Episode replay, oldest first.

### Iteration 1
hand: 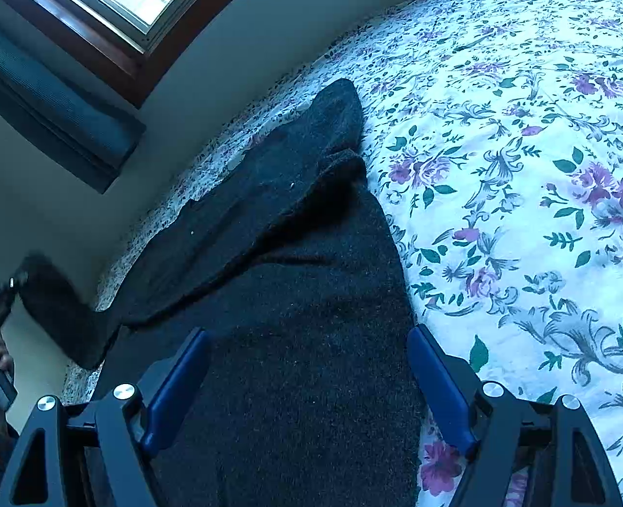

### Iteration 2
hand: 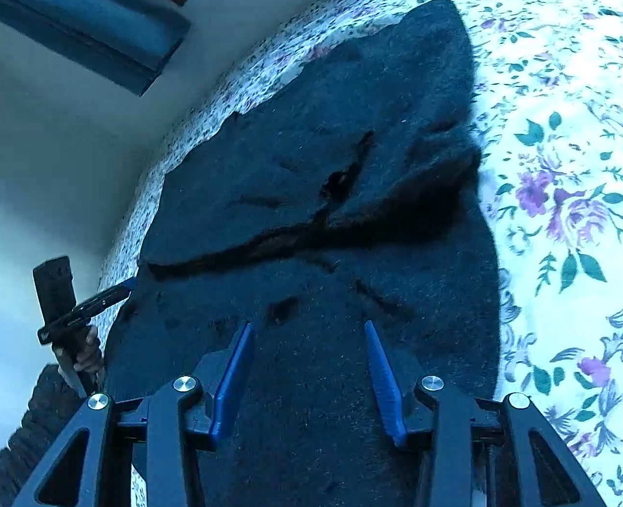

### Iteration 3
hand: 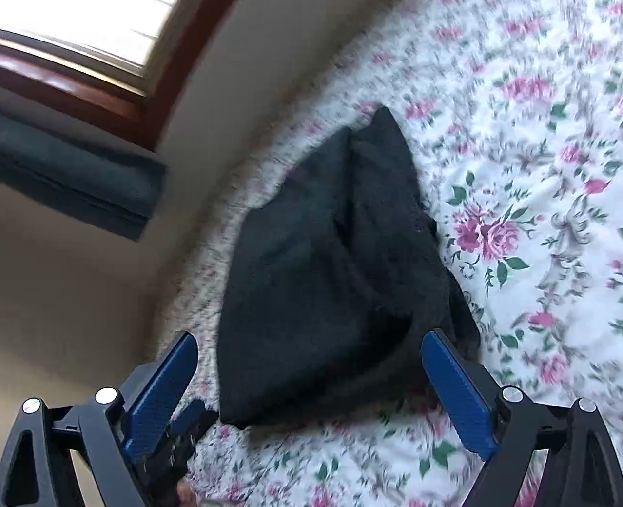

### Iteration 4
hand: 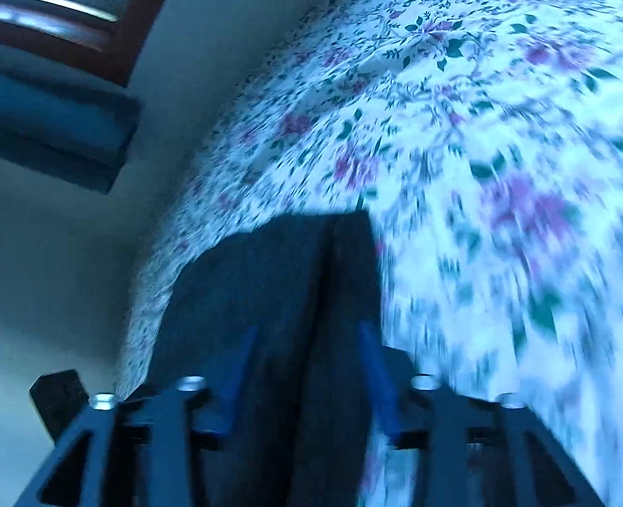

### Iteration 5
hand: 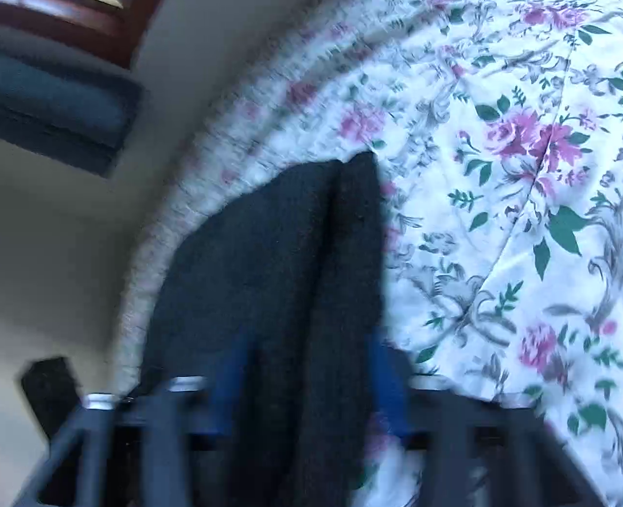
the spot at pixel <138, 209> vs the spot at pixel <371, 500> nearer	the spot at pixel <371, 500>
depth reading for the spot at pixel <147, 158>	30.4 inches
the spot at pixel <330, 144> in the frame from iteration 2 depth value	8.2 inches
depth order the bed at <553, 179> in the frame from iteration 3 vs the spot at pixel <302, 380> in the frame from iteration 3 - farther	the spot at pixel <302, 380> in the frame from iteration 3
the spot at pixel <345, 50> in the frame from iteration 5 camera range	9.6 inches
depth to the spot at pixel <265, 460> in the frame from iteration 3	9.9 inches
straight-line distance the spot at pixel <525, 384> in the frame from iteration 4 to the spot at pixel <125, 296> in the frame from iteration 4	53.8 inches
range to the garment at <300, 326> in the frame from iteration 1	6.6 inches
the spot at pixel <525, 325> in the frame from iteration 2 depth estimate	3.5 inches
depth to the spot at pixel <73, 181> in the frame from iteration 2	38.3 inches
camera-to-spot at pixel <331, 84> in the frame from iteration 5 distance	9.6 inches
